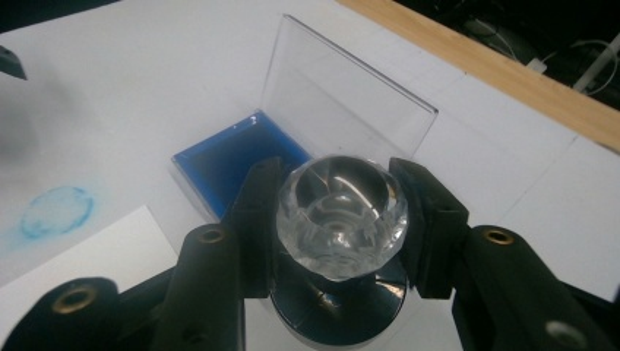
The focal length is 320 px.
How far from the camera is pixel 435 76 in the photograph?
0.34 metres

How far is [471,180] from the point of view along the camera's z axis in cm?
26.0

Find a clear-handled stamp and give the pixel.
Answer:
(339, 212)

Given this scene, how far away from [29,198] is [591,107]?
540mm

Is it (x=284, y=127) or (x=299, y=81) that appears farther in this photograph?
(x=284, y=127)

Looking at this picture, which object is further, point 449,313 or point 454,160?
point 454,160

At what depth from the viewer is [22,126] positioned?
11.37 inches

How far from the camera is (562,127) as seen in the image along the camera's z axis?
297 millimetres

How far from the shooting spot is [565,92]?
1.175ft

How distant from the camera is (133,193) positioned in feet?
0.81

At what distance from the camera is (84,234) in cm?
22.6

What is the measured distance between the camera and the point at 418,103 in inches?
7.10

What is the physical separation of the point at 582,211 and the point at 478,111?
120 millimetres

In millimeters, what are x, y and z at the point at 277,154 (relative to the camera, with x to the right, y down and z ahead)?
(-26, -17, 254)

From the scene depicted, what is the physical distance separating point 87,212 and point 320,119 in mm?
192

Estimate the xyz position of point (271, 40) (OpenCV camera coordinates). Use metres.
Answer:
(-0.046, -0.161, 0.379)

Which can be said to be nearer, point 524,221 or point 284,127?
point 524,221
